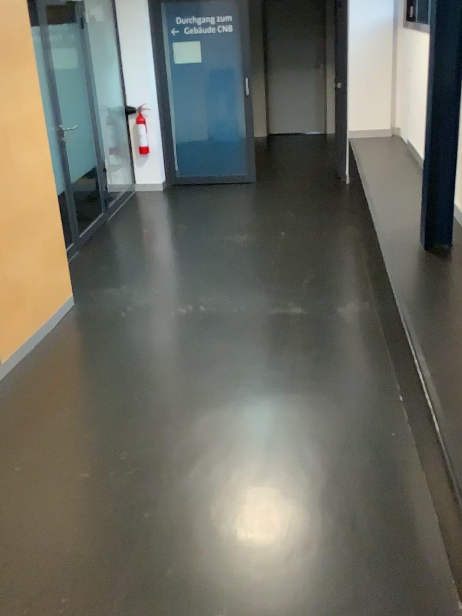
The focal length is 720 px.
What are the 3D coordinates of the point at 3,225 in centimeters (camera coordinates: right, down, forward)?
(-120, -44, 380)

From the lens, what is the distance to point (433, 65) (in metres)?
4.12

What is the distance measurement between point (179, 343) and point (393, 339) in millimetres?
1192

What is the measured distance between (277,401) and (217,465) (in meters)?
0.61

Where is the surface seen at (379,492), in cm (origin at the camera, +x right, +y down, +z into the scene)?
(53, 66, 260)

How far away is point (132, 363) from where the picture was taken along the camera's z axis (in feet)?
12.7

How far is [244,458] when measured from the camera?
9.43ft

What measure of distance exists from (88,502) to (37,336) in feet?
5.89

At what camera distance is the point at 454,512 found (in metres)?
2.03

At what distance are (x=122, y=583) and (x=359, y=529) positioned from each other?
0.78 meters

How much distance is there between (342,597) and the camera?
210 centimetres

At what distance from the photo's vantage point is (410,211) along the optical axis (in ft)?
16.1

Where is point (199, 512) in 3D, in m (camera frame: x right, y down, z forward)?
(-0.11, 0.71, 2.54)

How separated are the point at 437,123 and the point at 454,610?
2914mm

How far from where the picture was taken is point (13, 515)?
2583 mm

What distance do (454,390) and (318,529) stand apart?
690mm

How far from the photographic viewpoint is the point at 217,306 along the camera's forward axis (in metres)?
4.67

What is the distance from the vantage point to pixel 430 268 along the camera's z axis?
12.2 feet
